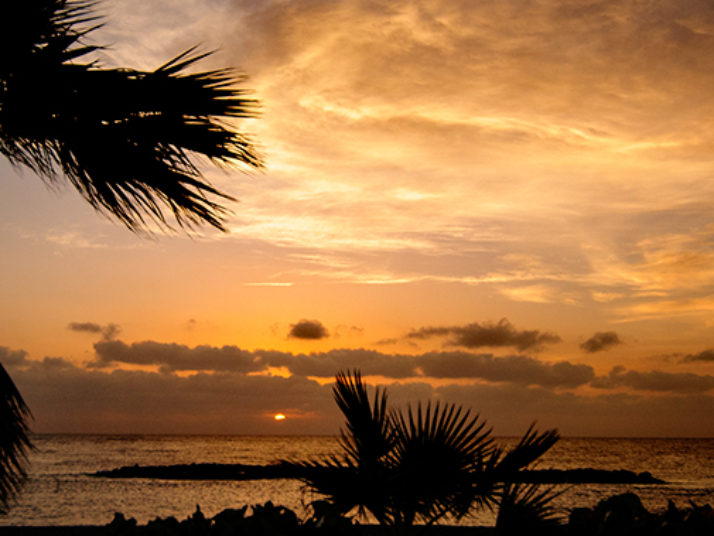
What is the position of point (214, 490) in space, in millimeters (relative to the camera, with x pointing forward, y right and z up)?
(43377, -7875, -12117)

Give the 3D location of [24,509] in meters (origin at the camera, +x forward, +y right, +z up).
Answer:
(28.66, -12.29, -8.93)

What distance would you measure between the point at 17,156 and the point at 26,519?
77.7 ft

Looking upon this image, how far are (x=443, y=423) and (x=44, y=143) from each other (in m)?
3.38

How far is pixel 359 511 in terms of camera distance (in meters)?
5.23

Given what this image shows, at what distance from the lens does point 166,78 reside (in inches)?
225

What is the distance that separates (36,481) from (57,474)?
6116 millimetres

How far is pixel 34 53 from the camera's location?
526 centimetres

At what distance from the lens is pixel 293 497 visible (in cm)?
3680

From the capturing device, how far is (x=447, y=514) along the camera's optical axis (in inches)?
203

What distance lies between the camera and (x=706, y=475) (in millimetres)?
57527

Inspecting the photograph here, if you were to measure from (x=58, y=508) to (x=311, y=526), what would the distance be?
2829 centimetres

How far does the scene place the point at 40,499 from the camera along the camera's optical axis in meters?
32.3

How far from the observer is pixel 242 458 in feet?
257

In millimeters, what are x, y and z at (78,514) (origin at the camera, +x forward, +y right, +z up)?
(27974, -9998, -8805)

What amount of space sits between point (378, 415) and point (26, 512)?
26682 millimetres

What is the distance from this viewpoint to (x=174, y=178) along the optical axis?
19.5 feet
